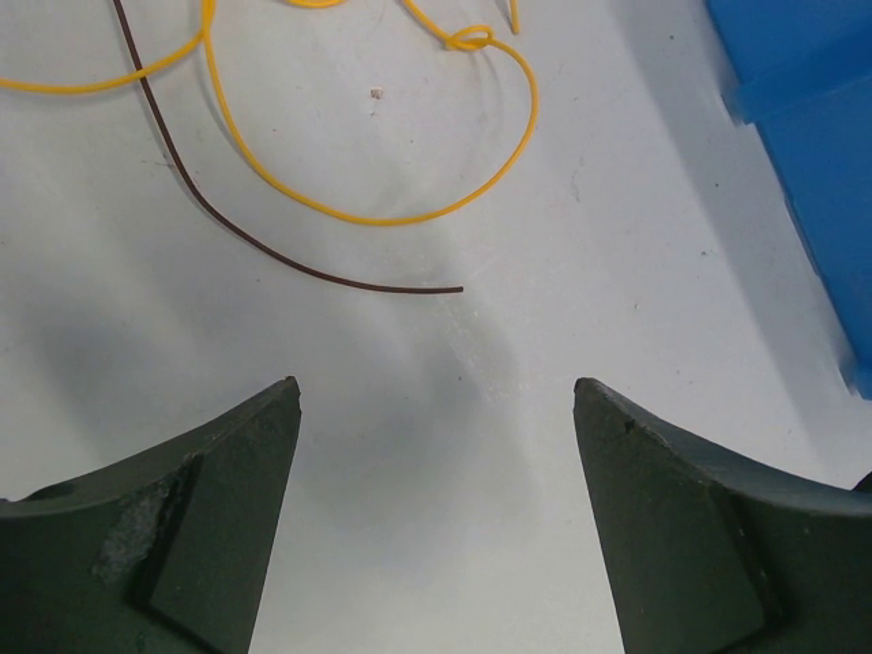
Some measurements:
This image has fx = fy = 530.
**Question:** Tell me which way, left or right, the TCP should go for the blue plastic bin at (800, 53). Use a full sentence.
**Answer:** In this image, the blue plastic bin at (800, 53) sits on the gripper's right.

**Question:** How far would the fingers have to move in a straight line to touch the small knot at (473, 37)? Use a full sentence.
**Answer:** From the end effector fingertips to the small knot at (473, 37) it is 0.129 m.

**Question:** How far forward along the gripper's axis does the blue plastic bin at (800, 53) sit relative to the gripper's fingertips? Use a full sentence.
**Answer:** The remaining forward travel before the fingers are even with the blue plastic bin at (800, 53) is 0.119 m.

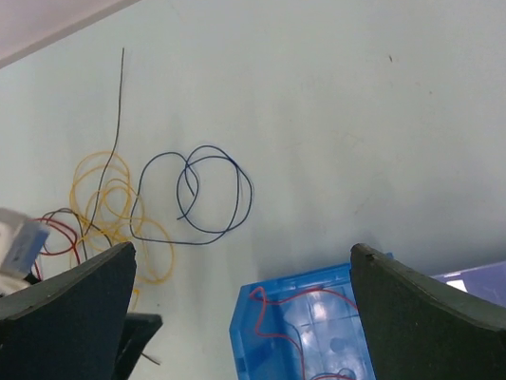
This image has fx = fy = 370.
**Question:** Tell me which way, left or right, the TCP should go for the blue plastic bin at (317, 319). Use a full sentence.
**Answer:** In this image, the blue plastic bin at (317, 319) sits on the gripper's right.

**Question:** How far forward along the gripper's axis does the blue plastic bin at (317, 319) sit relative to the gripper's fingertips? Use a full sentence.
**Answer:** The remaining forward travel before the fingers are even with the blue plastic bin at (317, 319) is 0.080 m.

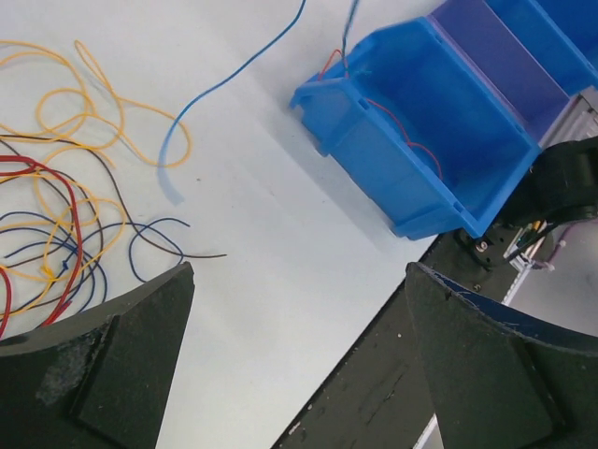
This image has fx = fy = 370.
**Question:** Tell me which way, left or right, the TCP should go for the blue plastic bin at (404, 67). Use a full sentence.
**Answer:** In this image, the blue plastic bin at (404, 67) sits on the gripper's right.

**Question:** How far forward along the gripper's axis does the blue plastic bin at (404, 67) sit relative to the gripper's fingertips? Use a full sentence.
**Answer:** The remaining forward travel before the fingers are even with the blue plastic bin at (404, 67) is 0.358 m.

